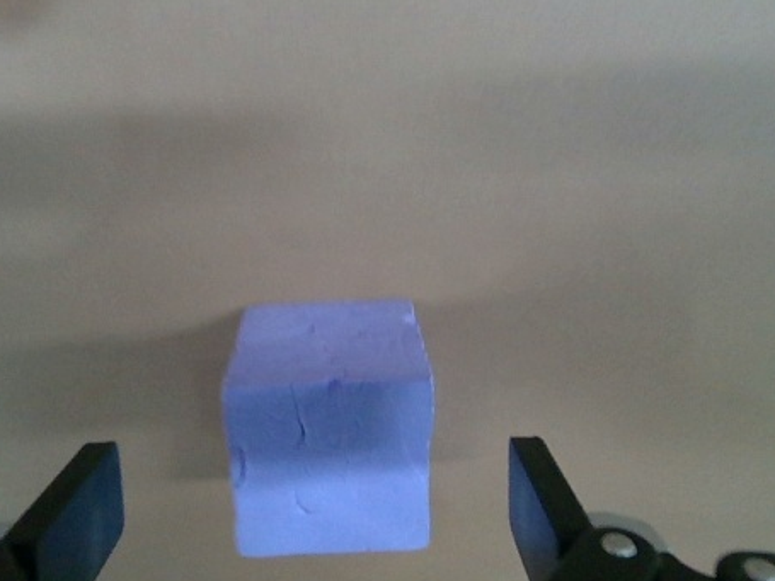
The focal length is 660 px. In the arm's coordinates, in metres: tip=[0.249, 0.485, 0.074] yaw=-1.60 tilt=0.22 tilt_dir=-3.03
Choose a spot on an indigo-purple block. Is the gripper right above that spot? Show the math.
Indigo-purple block: pixel (329, 382)
Going straight down, the gripper lands at: (319, 416)
Gap right in the picture ~ 0.003 m
Gap up in the picture ~ 0.008 m
Picture right, in the arm's axes = (cos(yaw), sin(yaw)) = (cos(-1.60), sin(-1.60)) = (-0.029, -1.000)
Picture up, in the arm's axes = (-sin(yaw), cos(yaw)) = (1.000, -0.029)
Move = gap right * picture right + gap up * picture up = 0.003 * (-0.029, -1.000) + 0.008 * (1.000, -0.029) = (0.008, -0.003) m
Goal = tip + move = (0.249, 0.485) + (0.008, -0.003) = (0.257, 0.482) m
Distance to move = sqrt(0.008**2 + (-0.003)**2) = 0.009 m
Lined up (within 0.02 m)? 0.009 < 0.02, so yes
